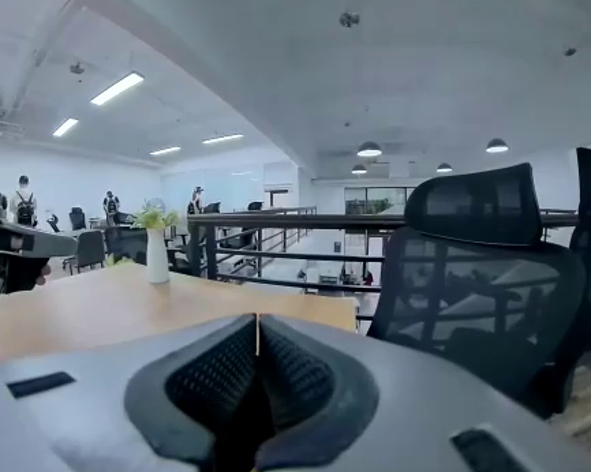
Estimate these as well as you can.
Q1. I need to know: is the surface at x=142, y=78 nearer the camera than the surface at x=251, y=160 is?
A1. yes

Q2. Could you work out the distance between the surface at x=142, y=78 and the surface at x=157, y=108? Round it. Reply in plain English.
A2. 186 cm

Q3. Camera distance of the surface at x=378, y=94? Round it. Reply in plain English.
A3. It's roughly 342 cm from the lens.

Q4. Compute the norm of the vector from the surface at x=309, y=87 to the surface at x=156, y=228. Round it. Reply in plain English.
A4. Looks like 378 cm.

Q5. Give the depth of the surface at x=157, y=108 relative to the camera. Round it. Reply in plain English.
A5. I'd estimate 313 cm.

Q6. Guess how far the surface at x=354, y=74 is from the lens. Round it. Reply in plain English.
A6. I'd estimate 287 cm.

Q7. The surface at x=309, y=87 and the surface at x=156, y=228: which is further from the camera? Reply in plain English.
A7. My answer is the surface at x=309, y=87.

